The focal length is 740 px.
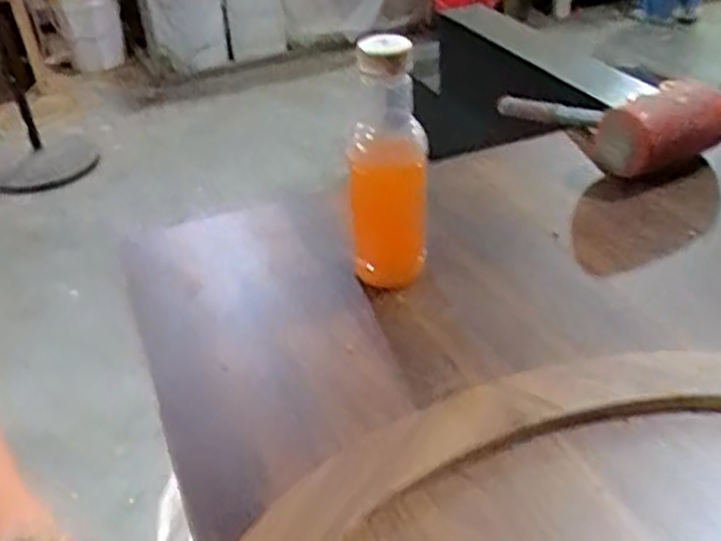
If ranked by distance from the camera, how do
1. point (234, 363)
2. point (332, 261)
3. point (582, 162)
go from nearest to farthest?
point (234, 363) < point (332, 261) < point (582, 162)

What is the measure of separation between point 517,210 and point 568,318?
19.5 cm

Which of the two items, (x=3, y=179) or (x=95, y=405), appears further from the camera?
(x=3, y=179)

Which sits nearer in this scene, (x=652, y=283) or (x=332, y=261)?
(x=652, y=283)

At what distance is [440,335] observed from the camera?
593 mm

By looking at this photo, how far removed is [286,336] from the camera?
61.2 centimetres

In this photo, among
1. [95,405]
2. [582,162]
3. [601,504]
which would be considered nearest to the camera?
[601,504]

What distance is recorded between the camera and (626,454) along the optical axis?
47.6 cm

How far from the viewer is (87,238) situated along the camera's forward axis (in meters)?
2.215

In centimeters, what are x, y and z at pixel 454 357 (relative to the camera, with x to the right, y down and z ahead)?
(7.3, 6.7, 57.2)

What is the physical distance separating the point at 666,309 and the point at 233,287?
37.3 cm

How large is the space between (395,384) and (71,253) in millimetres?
1880

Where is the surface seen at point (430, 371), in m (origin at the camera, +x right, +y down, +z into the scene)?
(0.053, 0.076, 0.558)

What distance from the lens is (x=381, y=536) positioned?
43.3 centimetres

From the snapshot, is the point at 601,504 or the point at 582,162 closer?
the point at 601,504

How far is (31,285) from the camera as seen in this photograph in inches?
85.83

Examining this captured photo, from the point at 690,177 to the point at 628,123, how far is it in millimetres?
201

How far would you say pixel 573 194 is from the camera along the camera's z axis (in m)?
0.757

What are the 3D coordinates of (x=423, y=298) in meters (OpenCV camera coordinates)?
(0.053, 0.024, 0.630)

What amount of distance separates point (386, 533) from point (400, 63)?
0.325m

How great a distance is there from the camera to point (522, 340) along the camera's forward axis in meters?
0.574

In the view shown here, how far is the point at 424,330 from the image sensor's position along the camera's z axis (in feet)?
1.957

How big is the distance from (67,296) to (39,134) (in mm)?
723
